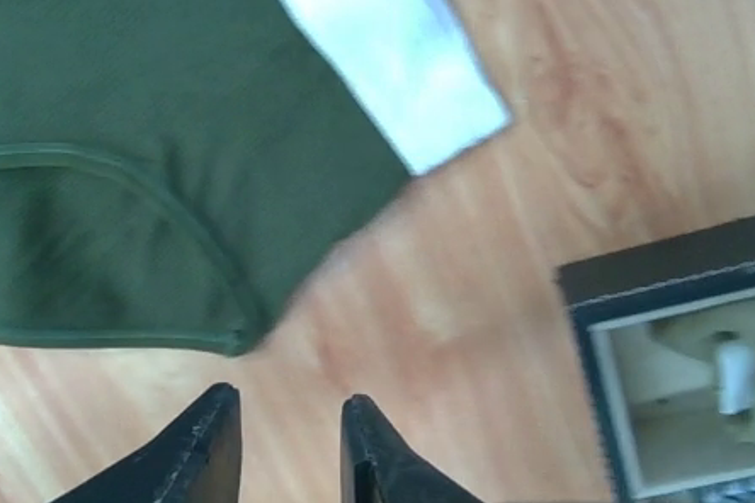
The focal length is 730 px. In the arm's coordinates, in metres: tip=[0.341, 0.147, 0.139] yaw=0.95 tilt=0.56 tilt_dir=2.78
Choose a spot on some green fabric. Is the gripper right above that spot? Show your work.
Green fabric: pixel (51, 90)
Going straight down, the gripper lands at: (362, 252)
Offset right in the image: about -0.113 m
Offset up in the image: about 0.058 m
Image right, in the arm's axes = (cos(yaw), sin(yaw)) = (cos(0.95), sin(0.95)) = (0.582, 0.813)
Image up, in the arm's axes = (-sin(yaw), cos(yaw)) = (-0.813, 0.582)
Move = offset right * image right + offset up * image up = -0.113 * (0.582, 0.813) + 0.058 * (-0.813, 0.582) = (-0.113, -0.058) m
Goal = tip + move = (0.341, 0.147) + (-0.113, -0.058) = (0.228, 0.089) m
Distance to move = sqrt((-0.113)^2 + (-0.058)^2) = 0.127 m
Lined up (within 0.02 m)? 0.127 >= 0.02, so no
